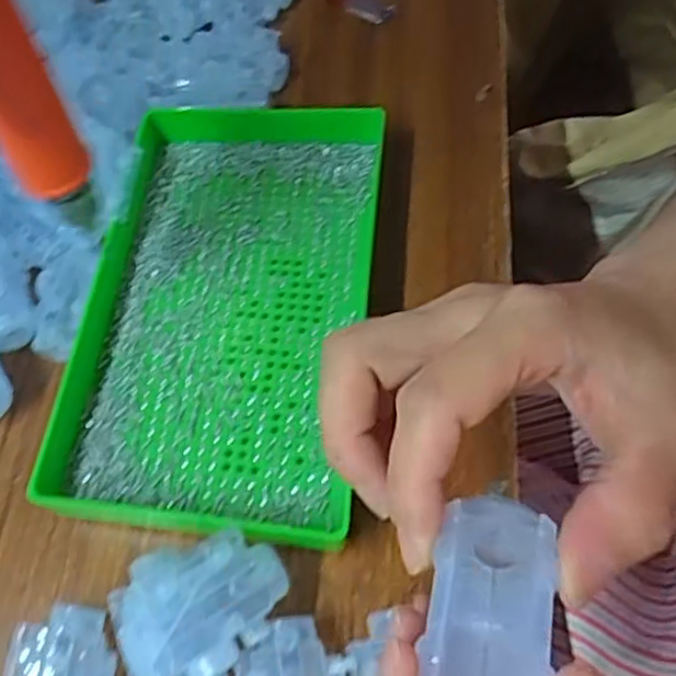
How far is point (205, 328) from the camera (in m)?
0.37
